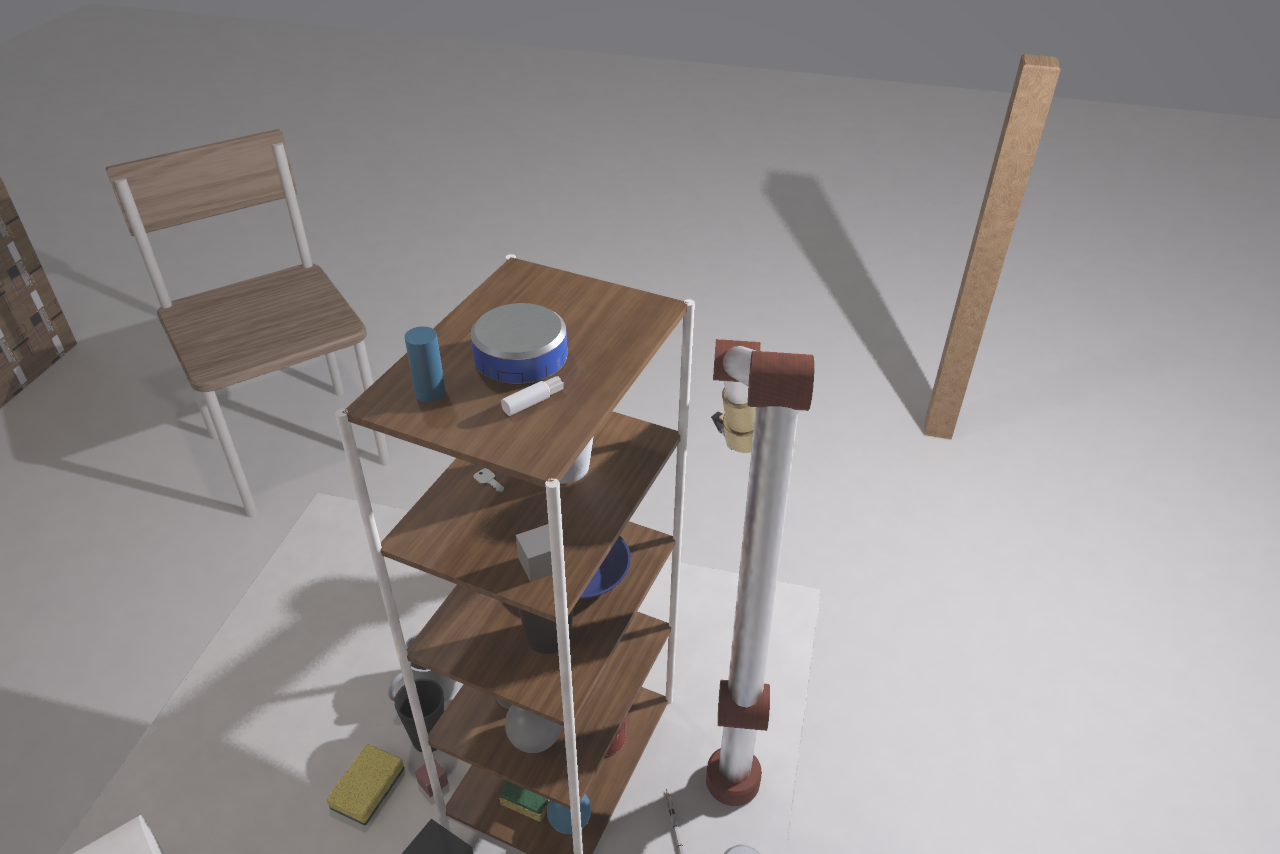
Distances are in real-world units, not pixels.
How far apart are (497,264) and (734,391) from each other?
7.942ft

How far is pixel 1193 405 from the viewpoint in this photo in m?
2.984

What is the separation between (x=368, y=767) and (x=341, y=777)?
0.048 meters

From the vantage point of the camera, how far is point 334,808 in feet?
4.126

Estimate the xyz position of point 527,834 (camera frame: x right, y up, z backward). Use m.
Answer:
(-0.145, -0.526, -1.235)

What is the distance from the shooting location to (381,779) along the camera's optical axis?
4.177 ft

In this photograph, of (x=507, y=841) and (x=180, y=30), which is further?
(x=180, y=30)

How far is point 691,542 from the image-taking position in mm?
2528

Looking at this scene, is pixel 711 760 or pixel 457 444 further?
pixel 711 760

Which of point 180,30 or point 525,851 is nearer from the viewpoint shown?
point 525,851

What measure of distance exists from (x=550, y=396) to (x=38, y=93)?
5181 millimetres

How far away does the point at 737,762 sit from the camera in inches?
48.38

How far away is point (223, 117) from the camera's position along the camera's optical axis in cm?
457.9

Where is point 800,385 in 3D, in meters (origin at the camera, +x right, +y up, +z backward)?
(0.156, 0.040, -0.928)

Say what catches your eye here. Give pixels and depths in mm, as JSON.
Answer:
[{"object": "plug", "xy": [531, 395], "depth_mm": 814}, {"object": "sponge", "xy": [365, 784], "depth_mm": 1267}]

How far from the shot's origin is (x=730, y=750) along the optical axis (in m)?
1.217

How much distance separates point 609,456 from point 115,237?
11.260 feet

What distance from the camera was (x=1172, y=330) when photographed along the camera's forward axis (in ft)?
10.807
